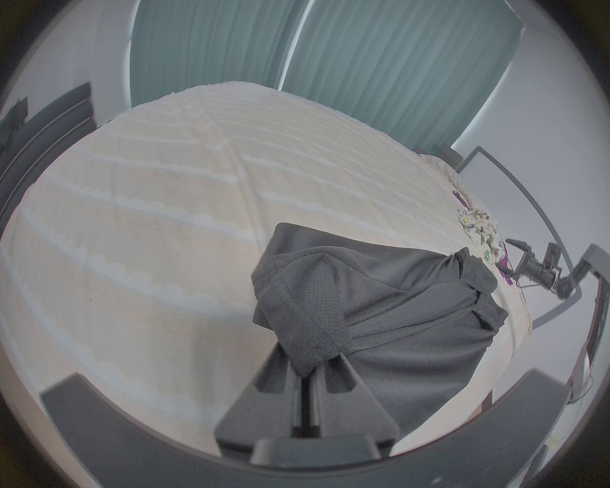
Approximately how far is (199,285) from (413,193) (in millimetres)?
536

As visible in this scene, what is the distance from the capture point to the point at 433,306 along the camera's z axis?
0.556 ft

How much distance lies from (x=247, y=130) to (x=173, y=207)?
9.86 inches

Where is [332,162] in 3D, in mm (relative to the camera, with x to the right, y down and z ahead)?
(59, -171, 321)

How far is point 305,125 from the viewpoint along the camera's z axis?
43.1 cm

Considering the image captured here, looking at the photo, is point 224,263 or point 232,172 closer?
point 224,263

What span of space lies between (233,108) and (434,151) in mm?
2010

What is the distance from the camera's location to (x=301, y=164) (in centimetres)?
27.1

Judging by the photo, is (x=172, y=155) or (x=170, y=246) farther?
(x=172, y=155)

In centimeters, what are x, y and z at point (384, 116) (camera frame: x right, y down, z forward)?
(72.1, -115.1, 115.2)

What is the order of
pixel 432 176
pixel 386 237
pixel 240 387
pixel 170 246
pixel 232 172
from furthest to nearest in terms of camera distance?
pixel 432 176 > pixel 386 237 > pixel 232 172 > pixel 170 246 > pixel 240 387

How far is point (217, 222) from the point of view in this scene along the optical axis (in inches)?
5.89

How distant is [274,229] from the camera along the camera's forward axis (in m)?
0.170

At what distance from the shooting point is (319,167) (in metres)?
0.286

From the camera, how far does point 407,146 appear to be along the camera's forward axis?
138.8cm

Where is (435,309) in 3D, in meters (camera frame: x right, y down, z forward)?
(0.168, 0.084, 0.168)

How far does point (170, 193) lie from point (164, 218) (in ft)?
0.124

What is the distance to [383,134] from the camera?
940mm

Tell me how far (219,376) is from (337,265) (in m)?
0.126

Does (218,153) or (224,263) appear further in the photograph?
(218,153)

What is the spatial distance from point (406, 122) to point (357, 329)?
184.2 centimetres

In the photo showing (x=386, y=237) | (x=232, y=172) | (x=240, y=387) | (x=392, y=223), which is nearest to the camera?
(x=240, y=387)

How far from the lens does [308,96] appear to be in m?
1.073
